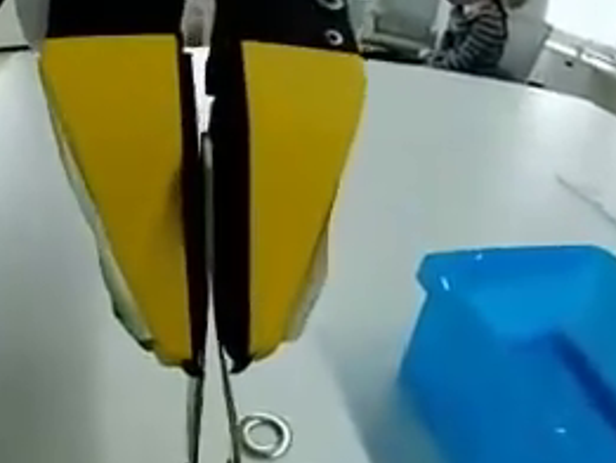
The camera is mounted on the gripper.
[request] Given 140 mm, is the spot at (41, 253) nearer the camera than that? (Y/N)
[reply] N
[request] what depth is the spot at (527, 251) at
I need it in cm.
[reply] 20.2 cm
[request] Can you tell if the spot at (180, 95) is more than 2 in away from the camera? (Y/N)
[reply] Y
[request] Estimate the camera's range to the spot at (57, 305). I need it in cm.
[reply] 19.6 cm
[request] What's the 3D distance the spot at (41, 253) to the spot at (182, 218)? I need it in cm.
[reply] 19.9 cm
